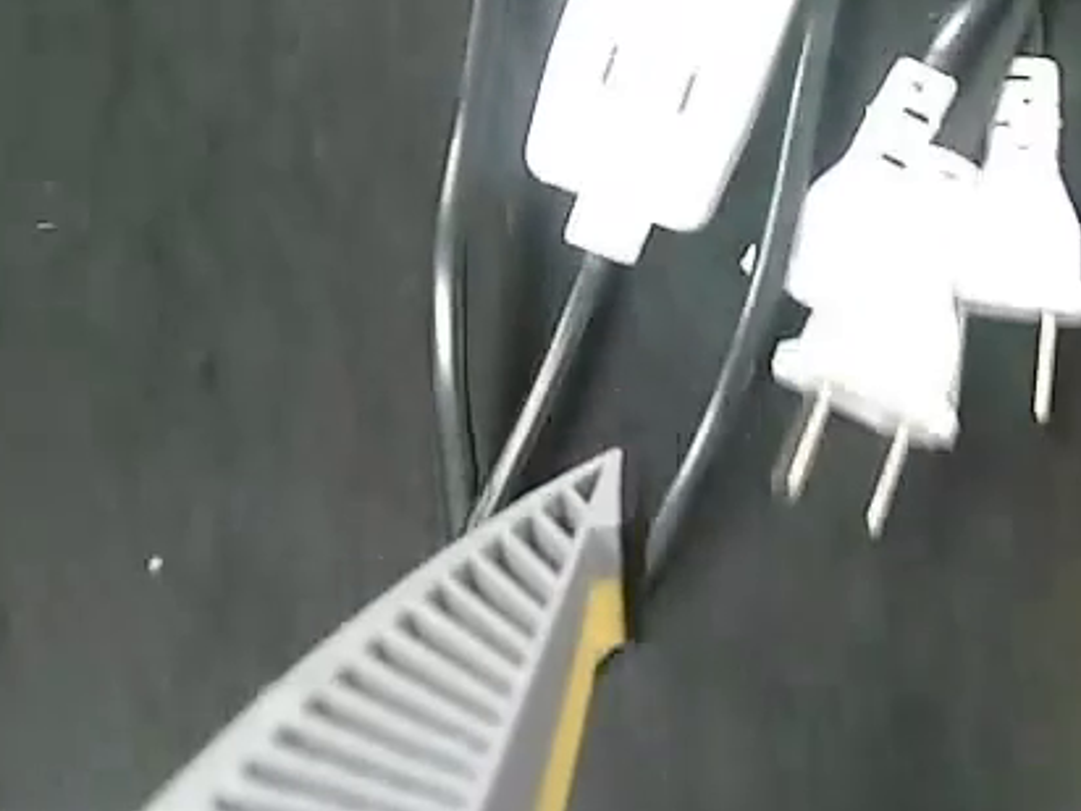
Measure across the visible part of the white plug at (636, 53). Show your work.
True span ≈ 3.1 cm
Edge pixels: (560, 26), (763, 99)
Span in pixels = √((763 - 560)² + (99 - 26)²) = 216 px
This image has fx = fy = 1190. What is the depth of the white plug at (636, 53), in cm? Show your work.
Depth = focal length · true span / span in pixels = 1190 · 3.1 / 216 = 17.1 cm
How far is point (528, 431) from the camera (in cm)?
18.7
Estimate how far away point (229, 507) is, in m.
0.194
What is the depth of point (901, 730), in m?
0.184
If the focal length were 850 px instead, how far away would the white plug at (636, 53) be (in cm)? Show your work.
Depth = focal length · true span / span in pixels = 850 · 3.1 / 216 = 12.2 cm
